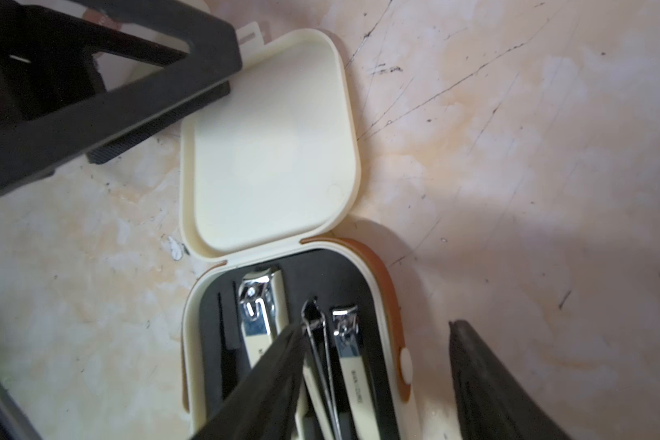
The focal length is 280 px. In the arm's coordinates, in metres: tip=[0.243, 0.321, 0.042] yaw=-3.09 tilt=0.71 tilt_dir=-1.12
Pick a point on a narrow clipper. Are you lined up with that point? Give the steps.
Narrow clipper: at (350, 340)
Spot straight below the gripper: (388, 330)
Offset right in the image ≈ -0.017 m
Offset up in the image ≈ -0.005 m
Image right, in the arm's axes = (cos(yaw), sin(yaw)) = (cos(-3.09), sin(-3.09)) = (-0.999, -0.052)
Image up, in the arm's axes = (-sin(yaw), cos(yaw)) = (0.052, -0.999)
Move = offset right × image right + offset up × image up = -0.017 × (-0.999, -0.052) + (-0.005) × (0.052, -0.999) = (0.017, 0.006) m
Goal = tip + move = (0.243, 0.321) + (0.017, 0.006) = (0.260, 0.327) m
Distance to move = √(0.017² + 0.006²) = 0.018 m
Lined up (within 0.02 m)? 0.018 < 0.02, so yes
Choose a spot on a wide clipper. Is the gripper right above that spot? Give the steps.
Wide clipper: at (260, 310)
Spot straight below the gripper: (388, 330)
Offset right in the image ≈ -0.061 m
Offset up in the image ≈ 0.004 m
Image right, in the arm's axes = (cos(yaw), sin(yaw)) = (cos(-3.09), sin(-3.09)) = (-0.999, -0.052)
Image up, in the arm's axes = (-sin(yaw), cos(yaw)) = (0.052, -0.999)
Move = offset right × image right + offset up × image up = -0.061 × (-0.999, -0.052) + 0.004 × (0.052, -0.999) = (0.061, -0.001) m
Goal = tip + move = (0.243, 0.321) + (0.061, -0.001) = (0.304, 0.320) m
Distance to move = √(0.061² + (-0.001)²) = 0.061 m
Lined up (within 0.02 m)? 0.061 ≥ 0.02, so no
